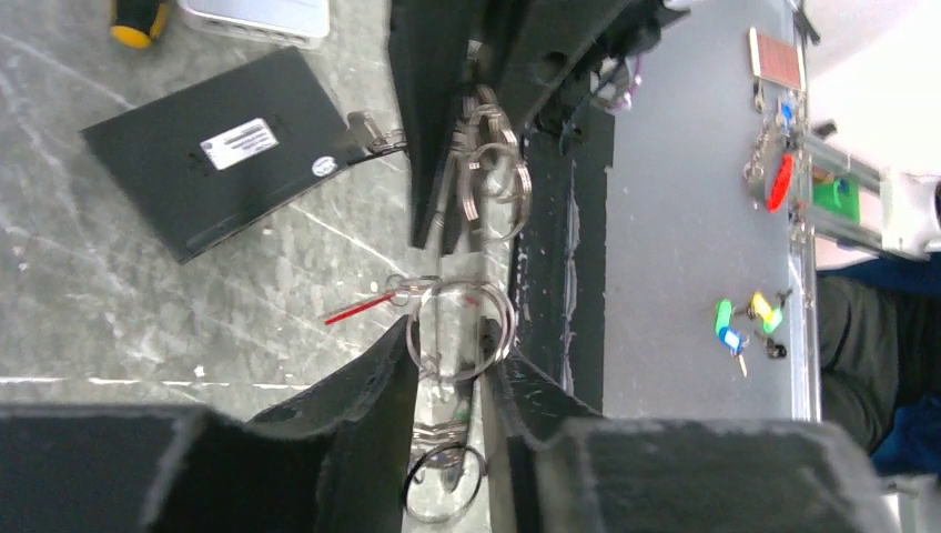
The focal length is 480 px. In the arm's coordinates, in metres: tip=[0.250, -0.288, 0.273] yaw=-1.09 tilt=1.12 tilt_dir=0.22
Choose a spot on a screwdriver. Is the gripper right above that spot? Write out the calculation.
Screwdriver: pixel (139, 33)
Going straight down, the gripper lands at: (308, 337)
Gap right in the picture ≈ -0.128 m
Gap up in the picture ≈ 0.199 m
Picture right, in the arm's axes = (cos(yaw), sin(yaw)) = (cos(-1.09), sin(-1.09)) = (0.462, -0.887)
Picture up, in the arm's axes = (-sin(yaw), cos(yaw)) = (0.887, 0.462)
Move = gap right × picture right + gap up × picture up = -0.128 × (0.462, -0.887) + 0.199 × (0.887, 0.462) = (0.117, 0.205) m
Goal = tip + move = (0.250, -0.288) + (0.117, 0.205) = (0.367, -0.083) m
Distance to move = √(0.117² + 0.205²) = 0.236 m
Lined up (within 0.02 m)? 0.236 ≥ 0.02, so no
